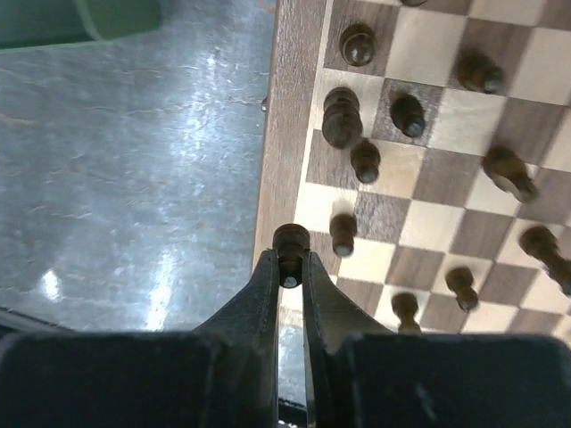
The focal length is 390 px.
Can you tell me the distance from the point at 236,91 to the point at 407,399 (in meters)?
0.21

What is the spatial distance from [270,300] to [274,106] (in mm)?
128

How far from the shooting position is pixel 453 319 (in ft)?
0.82

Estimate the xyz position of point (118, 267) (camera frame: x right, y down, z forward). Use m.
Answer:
(-0.128, 0.041, 0.297)

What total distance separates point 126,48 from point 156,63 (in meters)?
0.02

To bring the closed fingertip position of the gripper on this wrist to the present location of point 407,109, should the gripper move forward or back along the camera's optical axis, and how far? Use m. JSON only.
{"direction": "forward", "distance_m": 0.028}

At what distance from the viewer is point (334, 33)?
17.7 cm

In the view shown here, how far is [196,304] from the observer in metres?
0.30

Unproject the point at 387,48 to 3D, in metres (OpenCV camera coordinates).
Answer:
(0.048, -0.077, 0.177)

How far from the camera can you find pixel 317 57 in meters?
0.18

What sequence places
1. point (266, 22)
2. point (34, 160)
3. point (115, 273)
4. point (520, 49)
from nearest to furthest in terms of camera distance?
point (520, 49) < point (266, 22) < point (34, 160) < point (115, 273)

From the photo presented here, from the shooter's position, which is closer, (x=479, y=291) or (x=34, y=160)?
(x=479, y=291)

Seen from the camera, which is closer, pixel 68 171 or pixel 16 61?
pixel 16 61

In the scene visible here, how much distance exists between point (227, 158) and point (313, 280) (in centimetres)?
15.0

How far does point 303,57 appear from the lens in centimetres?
18.4

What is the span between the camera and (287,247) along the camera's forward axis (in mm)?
148

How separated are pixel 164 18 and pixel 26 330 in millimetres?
301

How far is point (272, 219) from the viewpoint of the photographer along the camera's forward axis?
23.0 centimetres

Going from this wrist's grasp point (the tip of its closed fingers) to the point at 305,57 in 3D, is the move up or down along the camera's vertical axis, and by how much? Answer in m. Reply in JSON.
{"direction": "up", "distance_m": 0.093}

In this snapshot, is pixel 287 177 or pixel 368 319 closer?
pixel 368 319

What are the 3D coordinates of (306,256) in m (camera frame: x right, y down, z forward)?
(0.008, 0.015, 0.135)

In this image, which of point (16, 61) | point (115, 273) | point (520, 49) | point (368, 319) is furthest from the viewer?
point (115, 273)

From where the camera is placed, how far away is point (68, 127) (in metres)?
0.24

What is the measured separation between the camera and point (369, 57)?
145 millimetres

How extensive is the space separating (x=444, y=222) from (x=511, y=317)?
0.288ft

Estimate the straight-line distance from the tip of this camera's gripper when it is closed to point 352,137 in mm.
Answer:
54

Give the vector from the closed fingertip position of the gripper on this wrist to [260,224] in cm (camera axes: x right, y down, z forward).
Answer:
(-1.8, -1.2, 8.4)
